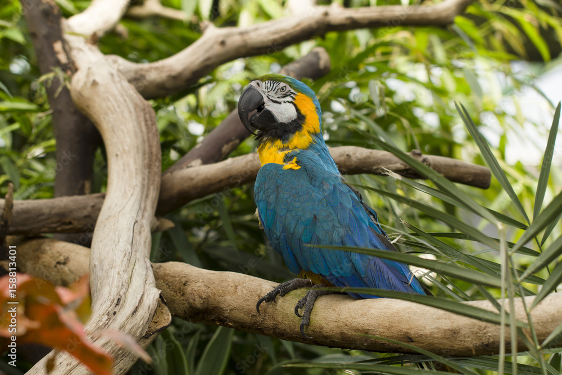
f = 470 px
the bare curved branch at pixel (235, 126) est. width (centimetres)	5.2
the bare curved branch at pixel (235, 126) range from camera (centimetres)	87.6
